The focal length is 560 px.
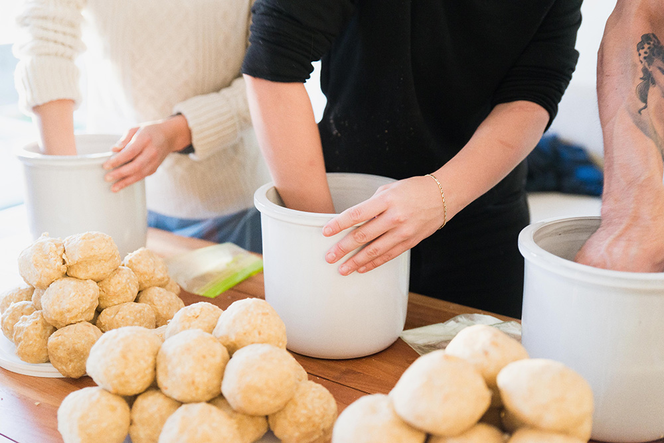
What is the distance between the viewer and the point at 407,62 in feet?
3.44

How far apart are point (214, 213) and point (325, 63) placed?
0.59m

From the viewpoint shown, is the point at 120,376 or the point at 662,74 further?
the point at 662,74

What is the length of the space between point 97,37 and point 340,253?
951 millimetres

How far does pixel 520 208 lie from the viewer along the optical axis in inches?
52.1

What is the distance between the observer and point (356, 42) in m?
1.07

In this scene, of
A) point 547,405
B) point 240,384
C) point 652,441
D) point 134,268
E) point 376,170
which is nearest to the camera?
point 547,405

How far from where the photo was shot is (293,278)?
818mm

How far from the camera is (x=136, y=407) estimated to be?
1.92 ft

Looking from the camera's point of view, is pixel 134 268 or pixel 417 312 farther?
pixel 417 312

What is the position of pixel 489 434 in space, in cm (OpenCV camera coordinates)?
(13, 18, 46)

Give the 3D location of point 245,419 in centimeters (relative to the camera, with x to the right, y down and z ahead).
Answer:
(-9, 20, 58)

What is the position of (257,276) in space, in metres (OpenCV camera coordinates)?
(-0.15, 0.11, 1.15)

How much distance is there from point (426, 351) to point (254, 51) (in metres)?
0.53

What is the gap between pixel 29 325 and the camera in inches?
30.7

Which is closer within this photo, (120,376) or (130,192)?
(120,376)

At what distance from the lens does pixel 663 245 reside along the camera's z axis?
68 cm

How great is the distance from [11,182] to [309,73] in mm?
2682

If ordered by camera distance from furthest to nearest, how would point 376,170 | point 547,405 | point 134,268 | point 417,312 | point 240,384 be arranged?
point 376,170 > point 417,312 > point 134,268 > point 240,384 > point 547,405

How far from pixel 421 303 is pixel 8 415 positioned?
68 cm

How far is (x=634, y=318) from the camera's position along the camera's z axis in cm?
61

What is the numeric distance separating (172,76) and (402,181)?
0.80m

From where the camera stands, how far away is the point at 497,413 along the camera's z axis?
1.64 feet
